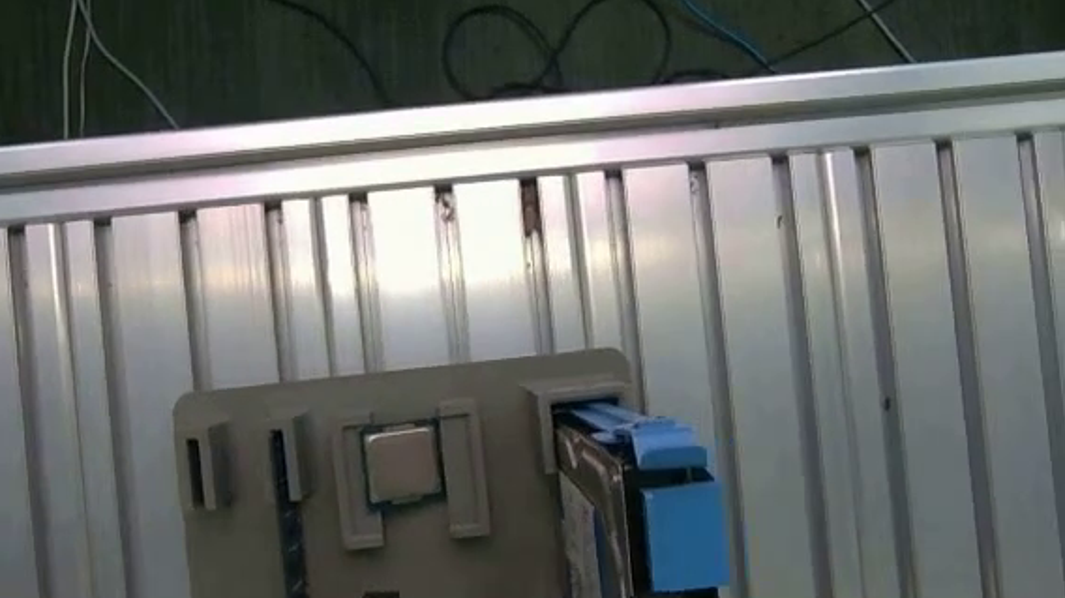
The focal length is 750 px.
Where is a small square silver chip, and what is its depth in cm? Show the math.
Pixel: (402, 463)
Edge pixels: (397, 427), (406, 503)
Span in the image = sqrt((406 - 397)^2 + (503 - 427)^2) = 77 px
Real span ≈ 3.4 cm
Distance = focal length * real span / span in the image = 750 * 3.4 / 77 = 33.1 cm
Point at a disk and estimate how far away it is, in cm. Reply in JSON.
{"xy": [597, 533], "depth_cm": 22.7}
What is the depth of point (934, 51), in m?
1.22
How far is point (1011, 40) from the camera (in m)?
1.23
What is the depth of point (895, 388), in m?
0.35
